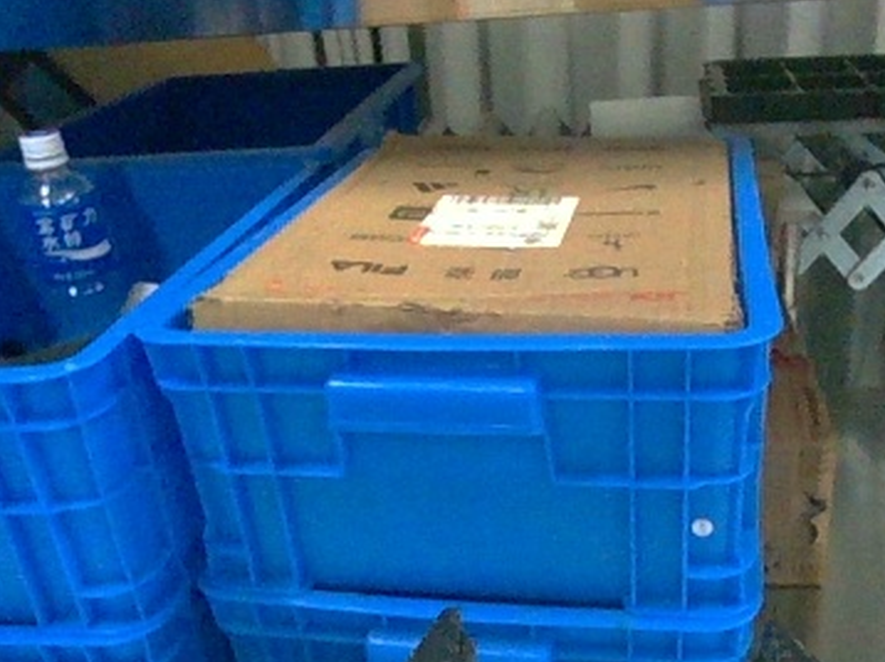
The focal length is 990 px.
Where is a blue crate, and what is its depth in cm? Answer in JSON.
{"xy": [564, 470], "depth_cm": 49.9}
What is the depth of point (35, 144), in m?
0.771
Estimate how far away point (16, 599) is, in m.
0.539
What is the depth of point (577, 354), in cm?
46.4
